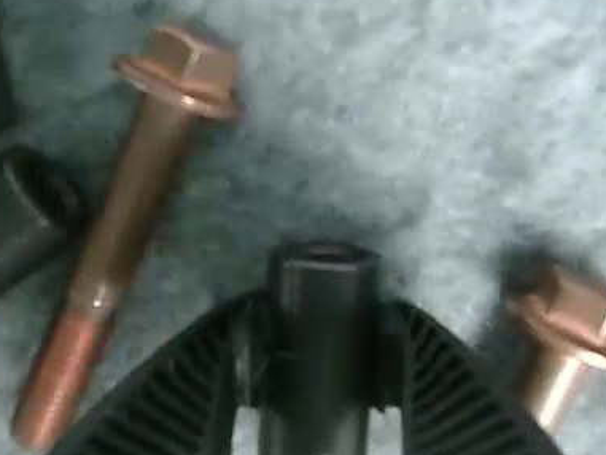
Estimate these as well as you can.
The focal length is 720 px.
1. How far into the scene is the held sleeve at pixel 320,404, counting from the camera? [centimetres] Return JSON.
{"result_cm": 10.7}
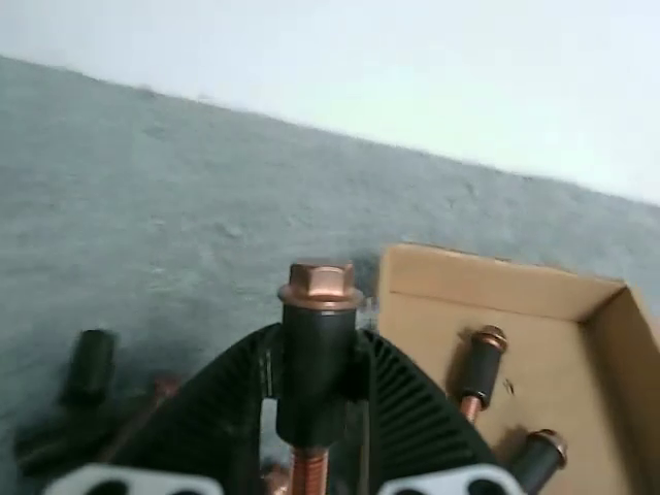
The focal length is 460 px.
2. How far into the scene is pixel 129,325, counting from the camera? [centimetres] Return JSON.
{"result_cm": 25.7}
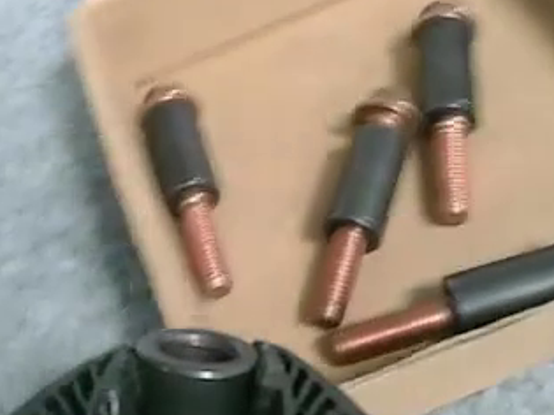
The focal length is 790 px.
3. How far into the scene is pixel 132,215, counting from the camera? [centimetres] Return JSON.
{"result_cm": 19.6}
